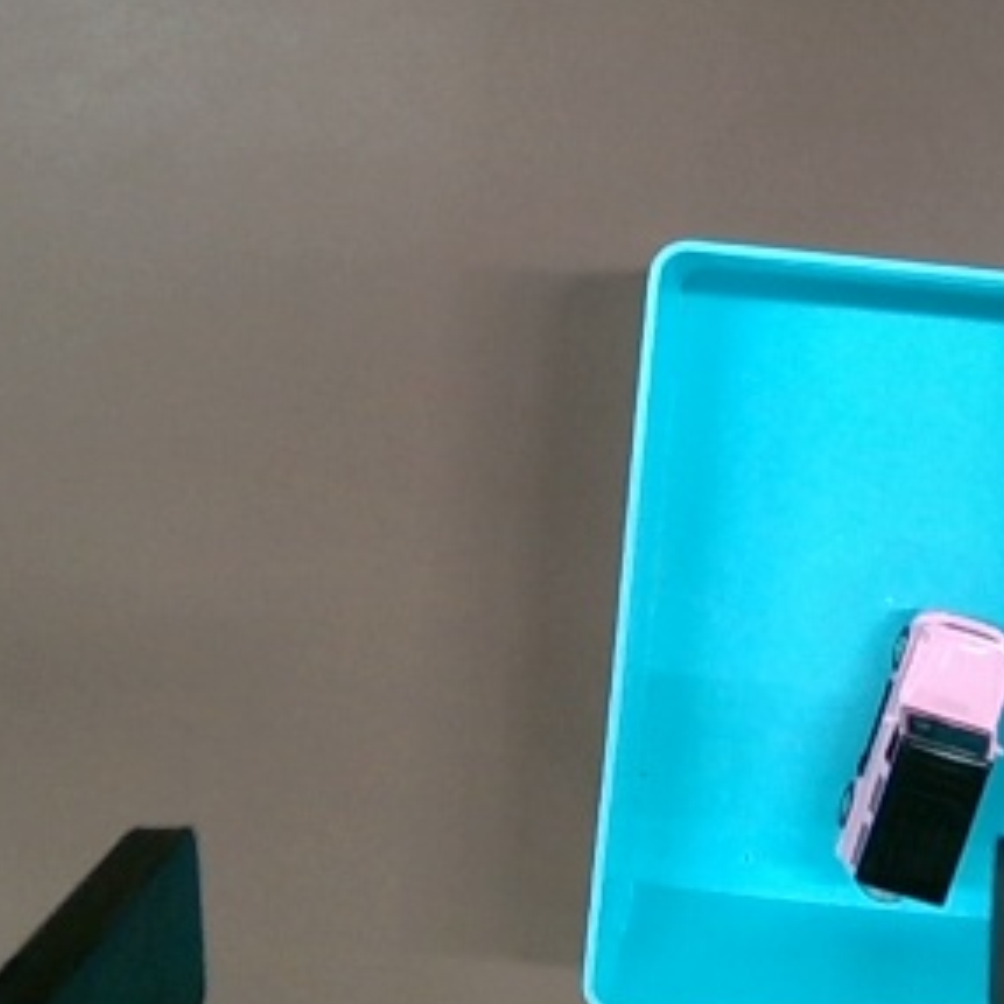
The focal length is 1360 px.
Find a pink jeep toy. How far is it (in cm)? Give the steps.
Pixel: (935, 746)
Edges: (880, 892), (975, 621)
Size in the image = sqrt((975 - 880)^2 + (892 - 621)^2) = 287 px
Actual size: about 12.5 cm
Distance from the camera = focal length * actual size / size in the image = 1360 * 12.5 / 287 = 59.2 cm
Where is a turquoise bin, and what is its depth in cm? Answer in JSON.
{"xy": [879, 442], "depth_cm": 62.8}
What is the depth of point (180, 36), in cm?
61.7
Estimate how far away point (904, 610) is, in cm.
63.5
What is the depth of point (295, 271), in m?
0.625
